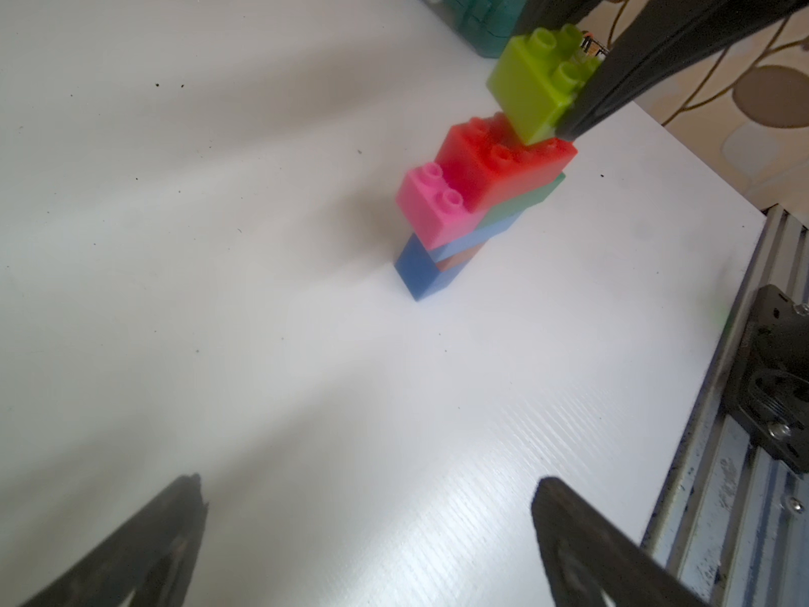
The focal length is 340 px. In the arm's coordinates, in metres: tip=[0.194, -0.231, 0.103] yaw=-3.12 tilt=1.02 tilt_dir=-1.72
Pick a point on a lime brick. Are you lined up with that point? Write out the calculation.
Lime brick: at (544, 68)
Going straight down, the gripper lands at: (321, 502)
Error right in the picture: about 0.055 m
Error up in the picture: about 0.133 m
Picture right, in the arm's axes = (cos(yaw), sin(yaw)) = (cos(-3.12), sin(-3.12)) = (-1.000, -0.022)
Picture up, in the arm's axes = (-sin(yaw), cos(yaw)) = (0.022, -1.000)
Move = error right * picture right + error up * picture up = 0.055 * (-1.000, -0.022) + 0.133 * (0.022, -1.000) = (-0.052, -0.134) m
New position = tip + move = (0.194, -0.231) + (-0.052, -0.134) = (0.142, -0.365) m
Distance to move = sqrt((-0.052)^2 + (-0.134)^2) = 0.144 m
Lined up (within 0.02 m)? 0.144 >= 0.02, so no
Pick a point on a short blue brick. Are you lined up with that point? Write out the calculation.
Short blue brick: at (422, 276)
Going straight down, the gripper lands at: (321, 502)
Error right in the picture: about 0.055 m
Error up in the picture: about 0.121 m
Picture right, in the arm's axes = (cos(yaw), sin(yaw)) = (cos(-3.12), sin(-3.12)) = (-1.000, -0.022)
Picture up, in the arm's axes = (-sin(yaw), cos(yaw)) = (0.022, -1.000)
Move = error right * picture right + error up * picture up = 0.055 * (-1.000, -0.022) + 0.121 * (0.022, -1.000) = (-0.052, -0.122) m
New position = tip + move = (0.194, -0.231) + (-0.052, -0.122) = (0.142, -0.353) m
Distance to move = sqrt((-0.052)^2 + (-0.122)^2) = 0.133 m
Lined up (within 0.02 m)? 0.133 >= 0.02, so no
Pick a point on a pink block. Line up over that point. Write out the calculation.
Pink block: at (433, 205)
Going straight down, the gripper lands at: (321, 502)
Error right in the picture: about 0.032 m
Error up in the picture: about 0.114 m
Picture right, in the arm's axes = (cos(yaw), sin(yaw)) = (cos(-3.12), sin(-3.12)) = (-1.000, -0.022)
Picture up, in the arm's axes = (-sin(yaw), cos(yaw)) = (0.022, -1.000)
Move = error right * picture right + error up * picture up = 0.032 * (-1.000, -0.022) + 0.114 * (0.022, -1.000) = (-0.029, -0.115) m
New position = tip + move = (0.194, -0.231) + (-0.029, -0.115) = (0.165, -0.346) m
Distance to move = sqrt((-0.029)^2 + (-0.115)^2) = 0.119 m
Lined up before moving (within 0.02 m)? 0.119 >= 0.02, so no
